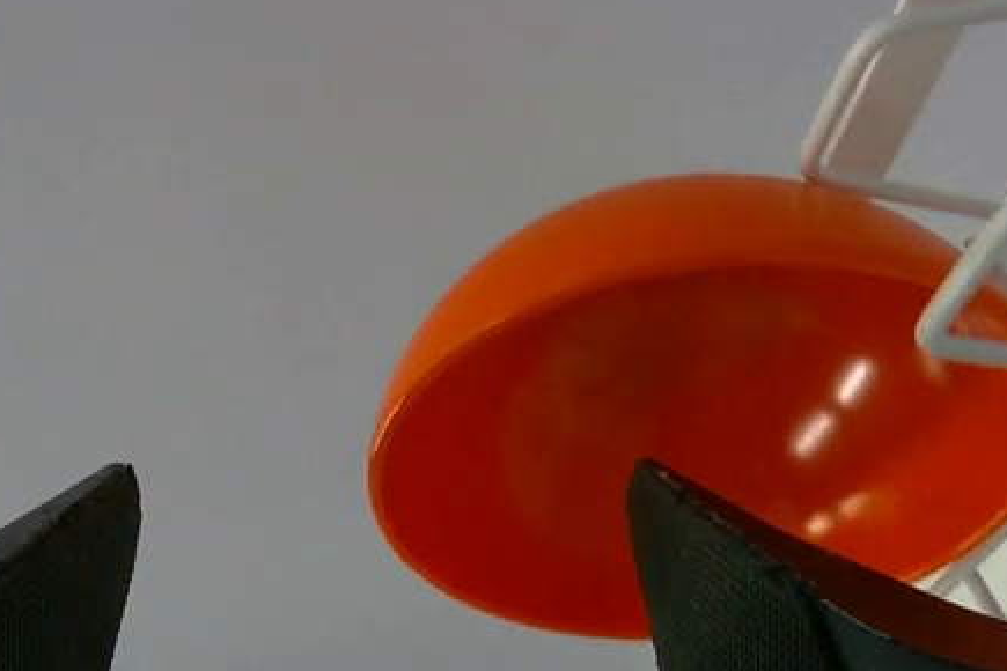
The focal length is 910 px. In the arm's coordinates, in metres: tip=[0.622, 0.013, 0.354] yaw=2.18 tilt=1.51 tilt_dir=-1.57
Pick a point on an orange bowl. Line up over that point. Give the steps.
Orange bowl: at (711, 327)
Spot straight below the gripper: (953, 447)
Gap right in the image ~ -0.021 m
Gap up in the image ~ 0.017 m
Image right, in the arm's axes = (cos(yaw), sin(yaw)) = (cos(2.18), sin(2.18)) = (-0.572, 0.820)
Image up, in the arm's axes = (-sin(yaw), cos(yaw)) = (-0.820, -0.572)
Move = gap right * image right + gap up * image up = -0.021 * (-0.572, 0.820) + 0.017 * (-0.820, -0.572) = (-0.002, -0.027) m
New position = tip + move = (0.622, 0.013) + (-0.002, -0.027) = (0.620, -0.014) m
Length of the move = sqrt((-0.002)**2 + (-0.027)**2) = 0.027 m
Lined up before the move (within 0.02 m)? 0.027 >= 0.02, so no
